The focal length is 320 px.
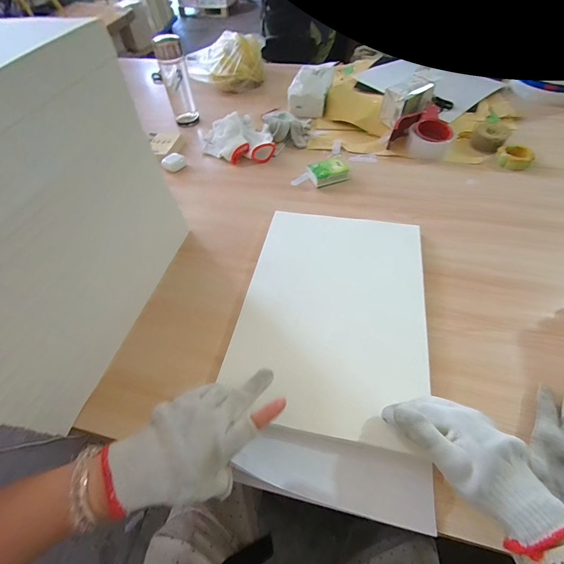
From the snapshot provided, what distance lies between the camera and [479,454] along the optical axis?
0.26 meters

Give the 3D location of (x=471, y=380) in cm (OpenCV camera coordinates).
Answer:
(24.1, 12.6, 40.0)

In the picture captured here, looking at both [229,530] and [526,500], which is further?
[229,530]

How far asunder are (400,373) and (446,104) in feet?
2.37

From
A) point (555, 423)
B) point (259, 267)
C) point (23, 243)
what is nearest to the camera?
point (23, 243)

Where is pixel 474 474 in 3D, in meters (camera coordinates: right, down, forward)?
(0.157, 0.157, 0.256)

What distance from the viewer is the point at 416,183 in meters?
0.65

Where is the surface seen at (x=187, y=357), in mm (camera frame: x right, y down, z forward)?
(-133, 105, 441)

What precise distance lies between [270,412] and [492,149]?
723mm

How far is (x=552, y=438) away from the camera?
0.34m

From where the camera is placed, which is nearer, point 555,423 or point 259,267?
point 555,423

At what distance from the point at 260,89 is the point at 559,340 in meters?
0.97

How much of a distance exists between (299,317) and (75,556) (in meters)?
1.02

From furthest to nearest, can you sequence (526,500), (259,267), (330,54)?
(330,54) → (259,267) → (526,500)

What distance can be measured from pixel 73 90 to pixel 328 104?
679 mm

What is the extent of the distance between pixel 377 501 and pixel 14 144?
0.48 metres

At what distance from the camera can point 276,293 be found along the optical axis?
19.44 inches

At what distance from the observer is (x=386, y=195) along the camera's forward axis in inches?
25.09

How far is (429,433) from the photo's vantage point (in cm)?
27.7

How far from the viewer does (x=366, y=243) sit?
54.3cm

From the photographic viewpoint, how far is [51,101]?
0.29 m

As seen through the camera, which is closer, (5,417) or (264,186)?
(5,417)

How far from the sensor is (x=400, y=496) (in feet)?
1.09
